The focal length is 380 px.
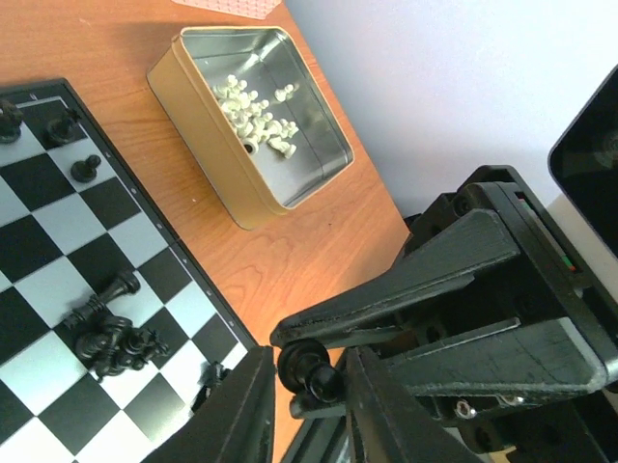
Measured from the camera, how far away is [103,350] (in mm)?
219

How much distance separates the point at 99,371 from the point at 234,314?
116mm

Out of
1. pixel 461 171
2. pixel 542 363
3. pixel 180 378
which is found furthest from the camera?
pixel 461 171

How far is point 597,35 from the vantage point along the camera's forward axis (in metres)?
0.482

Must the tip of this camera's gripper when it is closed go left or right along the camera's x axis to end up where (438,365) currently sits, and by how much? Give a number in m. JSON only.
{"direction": "right", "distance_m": 0.034}

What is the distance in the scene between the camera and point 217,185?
0.356 metres

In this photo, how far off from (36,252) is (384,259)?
0.441m

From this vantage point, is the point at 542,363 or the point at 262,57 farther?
the point at 262,57

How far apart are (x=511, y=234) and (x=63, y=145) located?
0.271 metres

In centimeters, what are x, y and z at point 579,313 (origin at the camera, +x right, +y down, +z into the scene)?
(7.9, 2.4, 10.8)

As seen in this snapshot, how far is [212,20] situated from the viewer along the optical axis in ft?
1.440

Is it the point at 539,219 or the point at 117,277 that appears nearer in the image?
the point at 539,219

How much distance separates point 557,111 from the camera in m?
0.535

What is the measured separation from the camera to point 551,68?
0.517 meters

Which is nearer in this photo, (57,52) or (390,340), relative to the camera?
(390,340)

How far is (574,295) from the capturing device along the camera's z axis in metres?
0.113

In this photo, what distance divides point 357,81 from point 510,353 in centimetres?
61.5

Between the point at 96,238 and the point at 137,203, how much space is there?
0.043 meters

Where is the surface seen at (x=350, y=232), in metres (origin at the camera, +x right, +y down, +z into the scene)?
(0.060, 0.001, 0.517)

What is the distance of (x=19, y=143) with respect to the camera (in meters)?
0.233

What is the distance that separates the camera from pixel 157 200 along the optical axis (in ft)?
1.024

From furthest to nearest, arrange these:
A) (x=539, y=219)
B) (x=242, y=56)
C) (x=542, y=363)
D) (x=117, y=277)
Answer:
(x=242, y=56), (x=117, y=277), (x=539, y=219), (x=542, y=363)

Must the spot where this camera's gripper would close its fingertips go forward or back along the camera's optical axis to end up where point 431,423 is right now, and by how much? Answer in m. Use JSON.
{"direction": "back", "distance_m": 0.037}

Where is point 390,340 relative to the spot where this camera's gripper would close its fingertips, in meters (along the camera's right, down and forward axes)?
(0.032, 0.008, 0.054)

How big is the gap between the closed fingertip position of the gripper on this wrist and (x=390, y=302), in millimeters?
31

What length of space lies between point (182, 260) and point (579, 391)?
0.257 meters

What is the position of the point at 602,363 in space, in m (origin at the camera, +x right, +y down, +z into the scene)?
(0.079, 0.035, 0.100)
